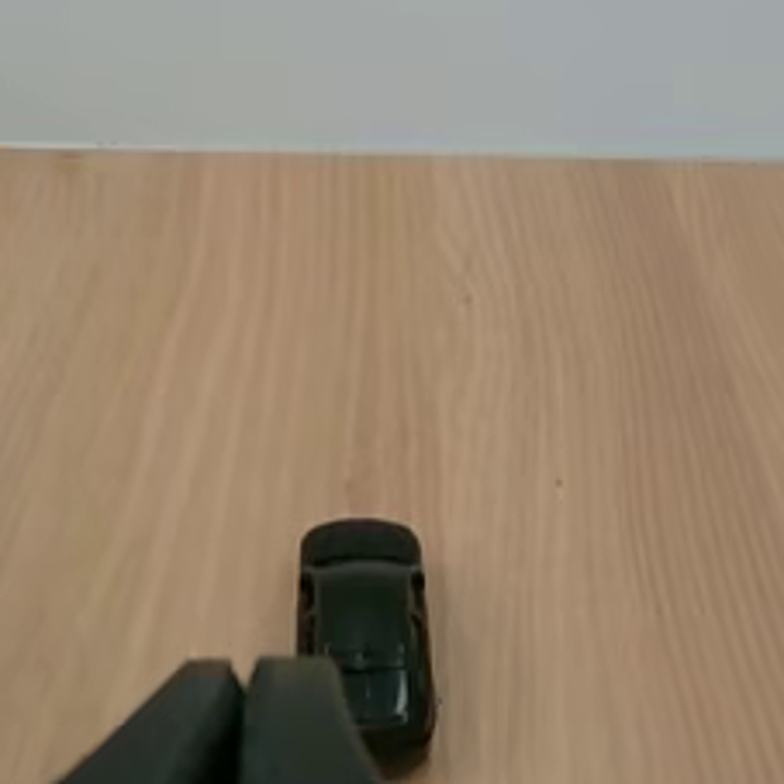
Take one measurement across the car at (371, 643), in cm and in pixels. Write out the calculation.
Physical size: about 2.8 cm
Endpoints: (298, 650), (429, 639)
Size in pixels = sqrt((429 - 298)^2 + (650 - 639)^2) = 131 px
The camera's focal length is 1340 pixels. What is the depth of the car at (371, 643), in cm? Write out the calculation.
Distance = focal length * physical size / size in pixels = 1340 * 2.8 / 131 = 28.6 cm
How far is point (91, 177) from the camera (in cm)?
46.9
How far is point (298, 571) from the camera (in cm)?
29.6
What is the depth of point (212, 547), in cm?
31.9
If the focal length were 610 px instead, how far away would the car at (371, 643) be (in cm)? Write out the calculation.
Distance = focal length * physical size / size in pixels = 610 * 2.8 / 131 = 13.0 cm
